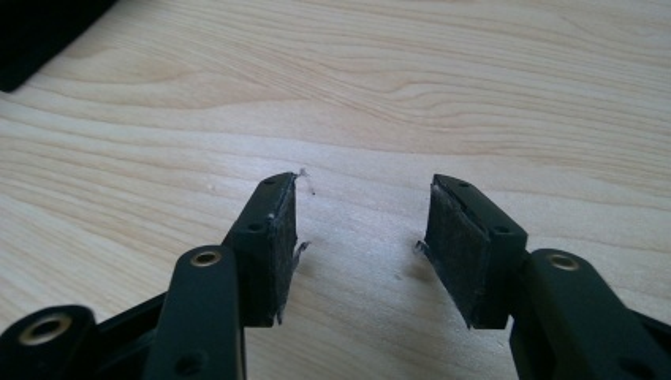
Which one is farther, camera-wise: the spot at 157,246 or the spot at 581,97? Between the spot at 157,246 and the spot at 581,97, the one lying at greater depth is the spot at 581,97.
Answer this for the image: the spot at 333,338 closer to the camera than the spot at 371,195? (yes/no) yes
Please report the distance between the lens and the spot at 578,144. From where the picture was taken, the spot at 578,144 is about 5.1 in away.
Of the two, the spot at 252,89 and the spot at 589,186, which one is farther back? Of the spot at 252,89 and the spot at 589,186, the one farther from the camera is the spot at 252,89.
